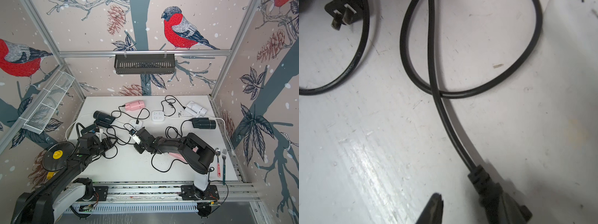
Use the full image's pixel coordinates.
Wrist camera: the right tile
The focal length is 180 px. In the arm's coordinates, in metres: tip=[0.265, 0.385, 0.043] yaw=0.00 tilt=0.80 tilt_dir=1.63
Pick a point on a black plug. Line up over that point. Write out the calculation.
Black plug: at (483, 187)
Spot straight below the gripper: (474, 194)
Gap right in the picture ≈ 0.006 m
Gap up in the picture ≈ 0.006 m
Picture right, in the arm's axes = (cos(yaw), sin(yaw)) = (cos(0.00), sin(0.00)) = (1.000, 0.000)
Picture up, in the arm's axes = (-sin(yaw), cos(yaw)) = (0.000, 1.000)
Move = gap right · picture right + gap up · picture up = 0.006 · (1.000, 0.000) + 0.006 · (0.000, 1.000) = (0.006, 0.006) m
Target = tip + move = (0.265, 0.385) + (0.006, 0.006) = (0.271, 0.391) m
Distance to move = √(0.006² + 0.006²) = 0.008 m
Lined up to begin with (within 0.02 m)? 0.008 < 0.02, so yes
